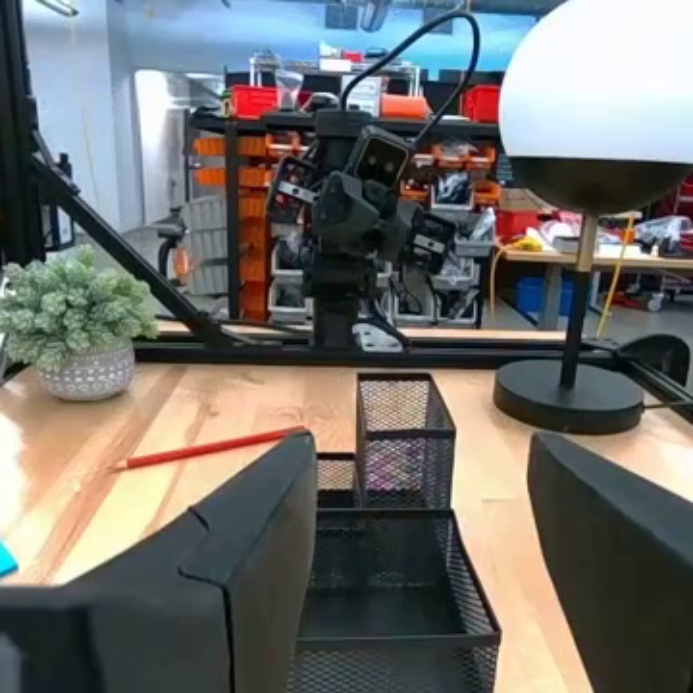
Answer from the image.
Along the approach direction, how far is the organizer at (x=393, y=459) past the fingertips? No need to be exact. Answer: Still 23 centimetres.
